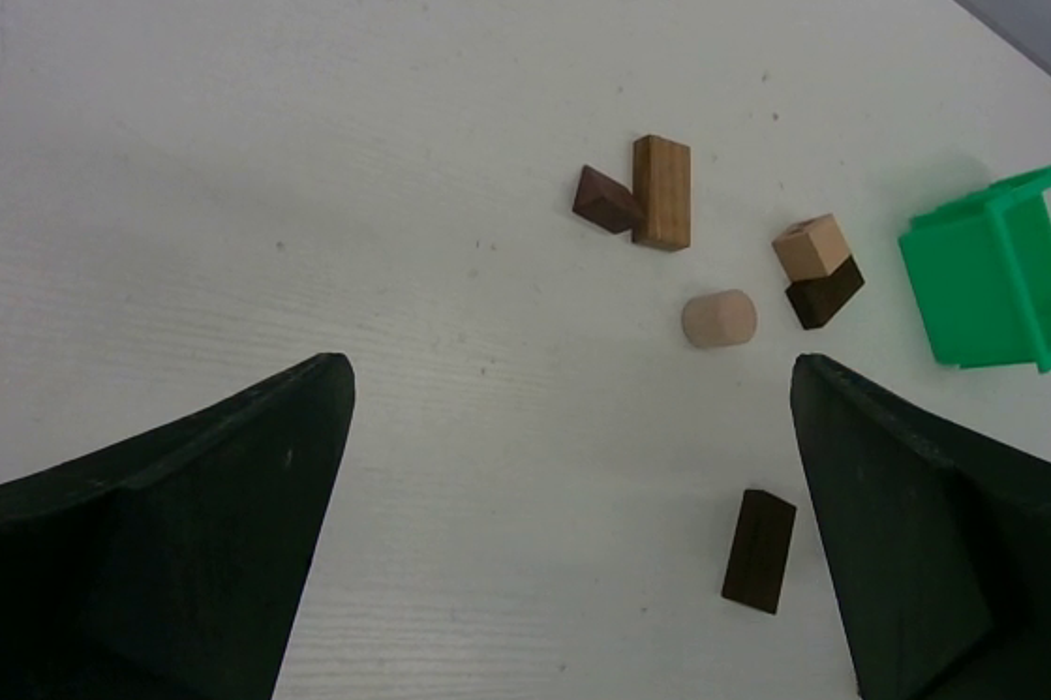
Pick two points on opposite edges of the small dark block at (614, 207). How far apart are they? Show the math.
True size: about 3.7 cm
Edges: (578, 187), (640, 222)
Size in the image = sqrt((640 - 578)^2 + (222 - 187)^2) = 71 px
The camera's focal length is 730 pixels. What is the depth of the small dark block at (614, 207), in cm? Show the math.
Depth = focal length * true size / size in the image = 730 * 3.7 / 71 = 38.0 cm
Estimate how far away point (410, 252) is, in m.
0.32
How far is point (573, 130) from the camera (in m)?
0.38
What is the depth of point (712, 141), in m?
0.44
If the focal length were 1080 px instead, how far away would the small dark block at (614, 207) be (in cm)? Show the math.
Depth = focal length * true size / size in the image = 1080 * 3.7 / 71 = 56.3 cm
